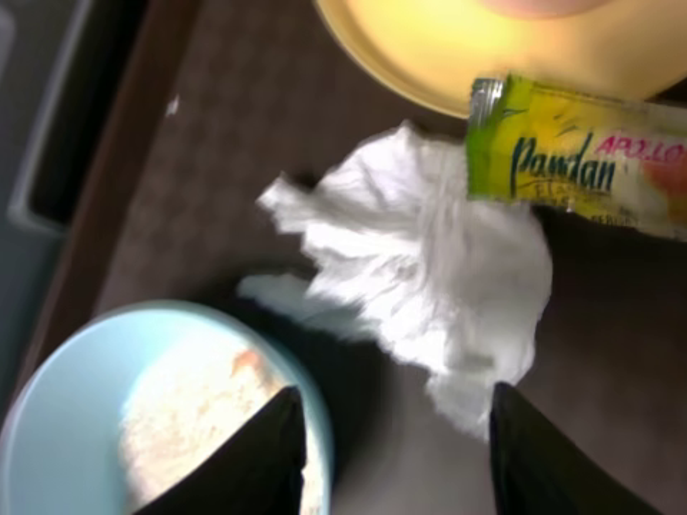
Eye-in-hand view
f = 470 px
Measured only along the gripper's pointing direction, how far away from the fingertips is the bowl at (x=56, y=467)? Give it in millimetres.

54mm

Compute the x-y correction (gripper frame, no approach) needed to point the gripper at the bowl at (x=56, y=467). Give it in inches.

Left by 5.0in, down by 3.0in

